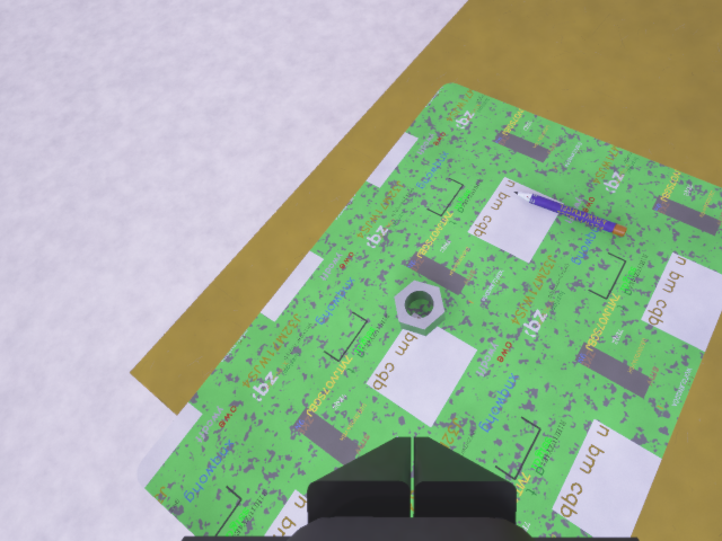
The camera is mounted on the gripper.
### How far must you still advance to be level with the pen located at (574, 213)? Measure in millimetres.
264 millimetres.

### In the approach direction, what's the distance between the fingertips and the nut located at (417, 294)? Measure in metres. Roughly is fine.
0.24 metres.

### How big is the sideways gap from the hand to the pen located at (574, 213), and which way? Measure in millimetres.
Right 147 millimetres.

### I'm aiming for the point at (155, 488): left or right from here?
Left.

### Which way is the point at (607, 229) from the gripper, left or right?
Right.

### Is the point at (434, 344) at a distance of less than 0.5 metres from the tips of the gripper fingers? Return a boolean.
True

